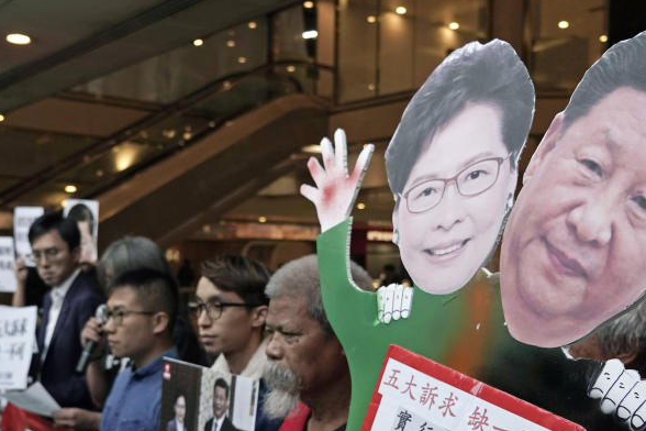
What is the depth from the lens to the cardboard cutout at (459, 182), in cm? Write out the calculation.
Edge pixels: (494, 39), (432, 294)
Real span across the view ≈ 40.1 cm
Span in pixels = sqrt((494 - 432)^2 + (294 - 39)^2) = 262 px
Focal length ≈ 730 px
Depth = focal length * real span / span in pixels = 730 * 40.1 / 262 = 111.7 cm
